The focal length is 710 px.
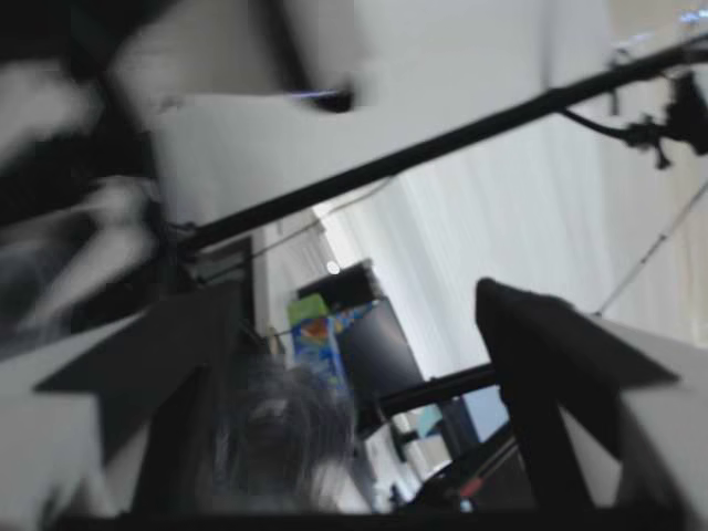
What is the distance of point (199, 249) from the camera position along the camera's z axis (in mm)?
823

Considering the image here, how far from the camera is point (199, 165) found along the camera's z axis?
2.729 ft

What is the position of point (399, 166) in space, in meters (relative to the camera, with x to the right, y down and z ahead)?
(0.027, -0.109, 0.811)

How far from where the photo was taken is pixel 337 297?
1449mm

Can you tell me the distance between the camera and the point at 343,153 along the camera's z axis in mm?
879

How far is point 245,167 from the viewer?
2.776 feet

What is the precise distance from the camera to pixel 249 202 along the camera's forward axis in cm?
86.7

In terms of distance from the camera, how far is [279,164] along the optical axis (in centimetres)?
85.8

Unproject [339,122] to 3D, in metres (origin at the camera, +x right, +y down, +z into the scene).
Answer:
(-0.045, -0.171, 0.863)

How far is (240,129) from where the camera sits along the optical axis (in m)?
0.826

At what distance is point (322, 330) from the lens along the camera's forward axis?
138.7 centimetres

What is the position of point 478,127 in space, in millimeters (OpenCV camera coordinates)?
(115, -150, 792)
